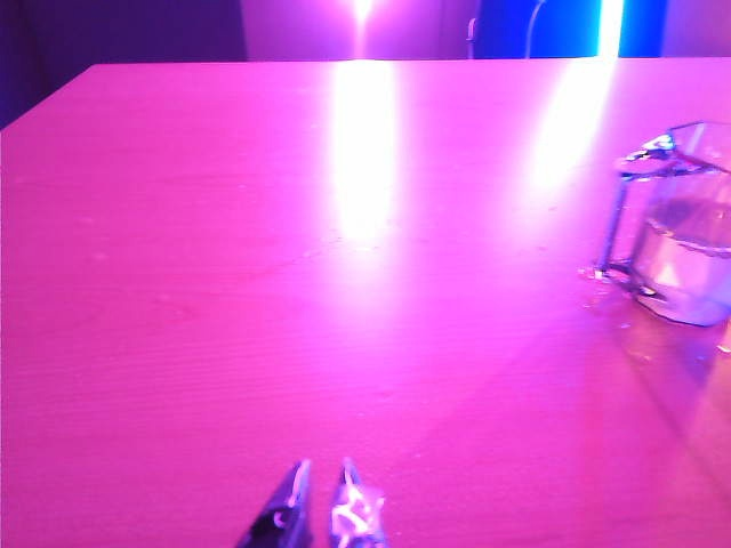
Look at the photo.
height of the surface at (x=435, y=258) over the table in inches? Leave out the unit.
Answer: 0
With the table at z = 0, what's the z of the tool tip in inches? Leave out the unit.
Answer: 5
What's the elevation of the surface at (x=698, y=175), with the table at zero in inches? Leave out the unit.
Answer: 4
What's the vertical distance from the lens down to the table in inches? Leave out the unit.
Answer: 8
